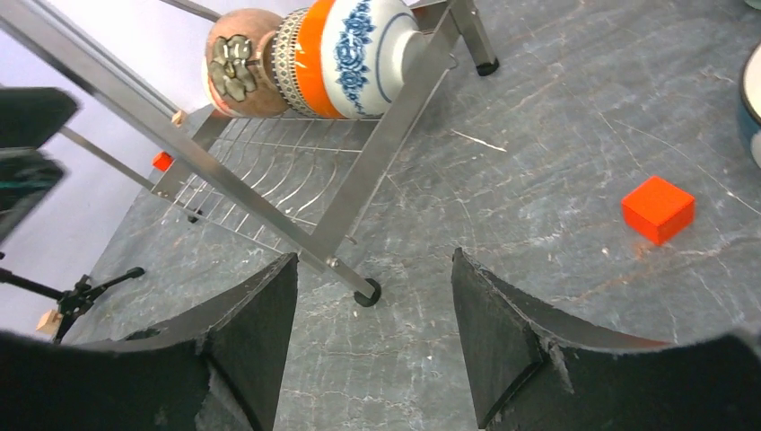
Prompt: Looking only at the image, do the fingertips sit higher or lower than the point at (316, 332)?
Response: Higher

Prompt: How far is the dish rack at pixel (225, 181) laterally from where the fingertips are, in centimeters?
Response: Left by 8.2 centimeters

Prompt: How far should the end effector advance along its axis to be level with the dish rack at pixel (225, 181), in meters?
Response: About 0.066 meters

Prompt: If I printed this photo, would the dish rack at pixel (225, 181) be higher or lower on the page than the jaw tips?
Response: Higher

